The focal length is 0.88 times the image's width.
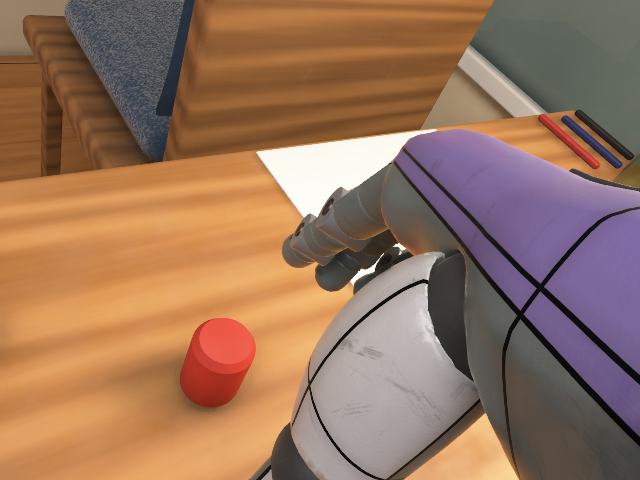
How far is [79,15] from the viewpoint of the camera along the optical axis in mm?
1004

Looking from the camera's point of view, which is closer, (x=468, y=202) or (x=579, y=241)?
(x=579, y=241)

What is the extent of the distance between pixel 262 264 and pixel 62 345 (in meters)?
0.18

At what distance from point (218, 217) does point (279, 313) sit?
0.12 metres

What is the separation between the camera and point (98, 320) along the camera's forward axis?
41.9cm

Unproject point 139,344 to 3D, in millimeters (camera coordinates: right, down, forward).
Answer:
(-134, 77, 417)

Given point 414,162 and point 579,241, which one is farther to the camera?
point 414,162

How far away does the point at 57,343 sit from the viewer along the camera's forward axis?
396 millimetres

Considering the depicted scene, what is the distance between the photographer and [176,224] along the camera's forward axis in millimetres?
509

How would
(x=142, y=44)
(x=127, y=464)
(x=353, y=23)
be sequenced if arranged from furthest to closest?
1. (x=142, y=44)
2. (x=353, y=23)
3. (x=127, y=464)

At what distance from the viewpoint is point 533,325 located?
0.07m

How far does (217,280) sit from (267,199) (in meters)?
0.12

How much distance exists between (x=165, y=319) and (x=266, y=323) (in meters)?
0.08

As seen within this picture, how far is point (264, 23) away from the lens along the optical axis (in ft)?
2.13

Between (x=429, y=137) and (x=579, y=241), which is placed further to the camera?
(x=429, y=137)

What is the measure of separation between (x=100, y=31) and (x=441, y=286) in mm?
1042

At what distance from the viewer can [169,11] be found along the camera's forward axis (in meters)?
1.10

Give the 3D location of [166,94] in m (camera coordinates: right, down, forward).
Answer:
(-0.211, -0.200, 0.772)

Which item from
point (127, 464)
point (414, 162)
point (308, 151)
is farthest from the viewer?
point (308, 151)

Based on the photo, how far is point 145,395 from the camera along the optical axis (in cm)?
39.2

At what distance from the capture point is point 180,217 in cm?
51.7

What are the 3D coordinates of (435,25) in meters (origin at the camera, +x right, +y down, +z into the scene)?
(0.168, -0.312, 0.820)

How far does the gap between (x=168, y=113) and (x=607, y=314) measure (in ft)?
2.63
